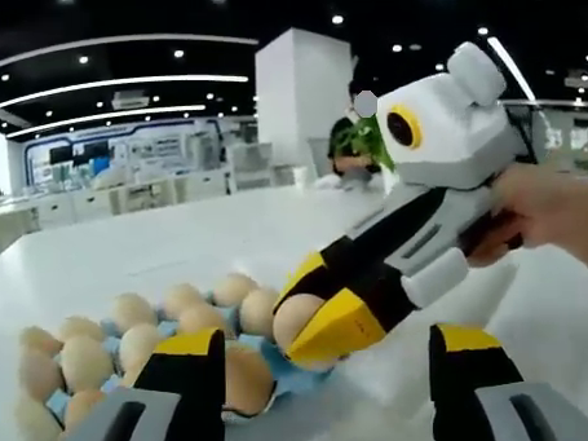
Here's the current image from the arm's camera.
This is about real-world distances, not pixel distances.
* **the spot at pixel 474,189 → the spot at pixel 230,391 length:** 16.4 cm
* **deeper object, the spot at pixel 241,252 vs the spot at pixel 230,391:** the spot at pixel 241,252
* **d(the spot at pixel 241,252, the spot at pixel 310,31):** 389.1 cm
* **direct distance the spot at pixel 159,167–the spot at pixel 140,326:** 333.1 cm
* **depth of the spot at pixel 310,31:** 322.3 cm
